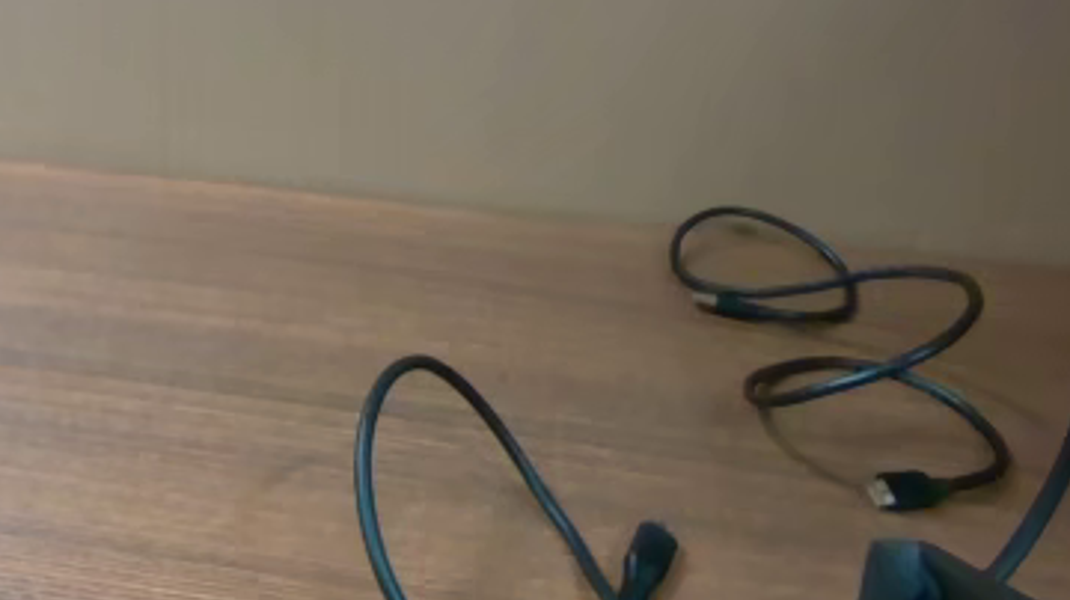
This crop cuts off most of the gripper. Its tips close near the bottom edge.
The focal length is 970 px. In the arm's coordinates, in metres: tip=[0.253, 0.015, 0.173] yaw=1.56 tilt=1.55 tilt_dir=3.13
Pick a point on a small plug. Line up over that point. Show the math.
Small plug: pixel (905, 491)
Where the gripper would land: below the picture
Offset right in the picture ~ 0.210 m
Offset up in the picture ~ 0.237 m
Picture right, in the arm's axes = (cos(yaw), sin(yaw)) = (cos(1.56), sin(1.56)) = (0.011, 1.000)
Picture up, in the arm's axes = (-sin(yaw), cos(yaw)) = (-1.000, 0.011)
Move = offset right * picture right + offset up * picture up = 0.210 * (0.011, 1.000) + 0.237 * (-1.000, 0.011) = (-0.235, 0.213) m
Target = tip + move = (0.253, 0.015) + (-0.235, 0.213) = (0.018, 0.228) m
Distance to move = sqrt((-0.235)**2 + 0.213**2) = 0.317 m
Lined up to begin with (within 0.02 m)? 0.317 >= 0.02, so no
